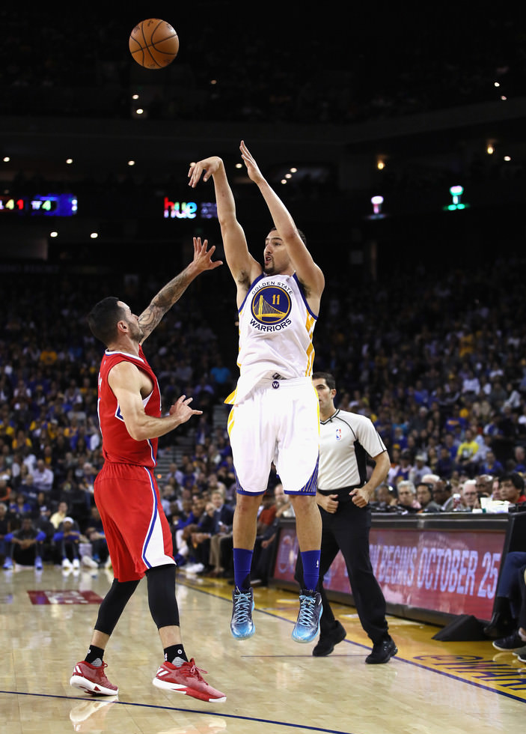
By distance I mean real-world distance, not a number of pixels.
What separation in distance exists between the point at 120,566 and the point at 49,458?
15.9 m

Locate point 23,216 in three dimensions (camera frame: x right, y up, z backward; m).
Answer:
(-7.53, 4.71, -28.11)

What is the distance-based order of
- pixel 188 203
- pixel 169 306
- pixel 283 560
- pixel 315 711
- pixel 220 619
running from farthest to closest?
pixel 188 203
pixel 283 560
pixel 220 619
pixel 169 306
pixel 315 711

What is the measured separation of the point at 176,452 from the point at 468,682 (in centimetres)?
1877

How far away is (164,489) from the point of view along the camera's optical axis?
19.8 metres

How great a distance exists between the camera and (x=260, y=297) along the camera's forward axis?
5592mm

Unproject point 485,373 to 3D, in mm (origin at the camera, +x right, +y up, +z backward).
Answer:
(5422, -155, -21736)

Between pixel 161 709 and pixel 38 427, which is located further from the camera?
pixel 38 427

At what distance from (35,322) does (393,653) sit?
23.1 meters

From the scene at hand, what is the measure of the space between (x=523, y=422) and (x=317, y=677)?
13.1 m

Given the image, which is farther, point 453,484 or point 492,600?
point 453,484

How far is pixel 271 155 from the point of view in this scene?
3121 centimetres

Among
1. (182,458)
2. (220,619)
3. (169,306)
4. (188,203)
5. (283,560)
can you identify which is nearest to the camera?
(169,306)

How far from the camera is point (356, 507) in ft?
25.2

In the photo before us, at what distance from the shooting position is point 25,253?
107 ft

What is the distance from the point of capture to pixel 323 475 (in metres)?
7.85

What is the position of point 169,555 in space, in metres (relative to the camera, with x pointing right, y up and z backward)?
(-0.60, -1.20, -5.72)

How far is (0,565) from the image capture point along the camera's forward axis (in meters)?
18.0

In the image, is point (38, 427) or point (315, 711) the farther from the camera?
point (38, 427)

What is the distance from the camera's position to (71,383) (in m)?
24.4

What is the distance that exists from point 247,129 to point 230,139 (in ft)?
2.13

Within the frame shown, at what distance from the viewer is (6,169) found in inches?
1278

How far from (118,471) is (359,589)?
2696mm
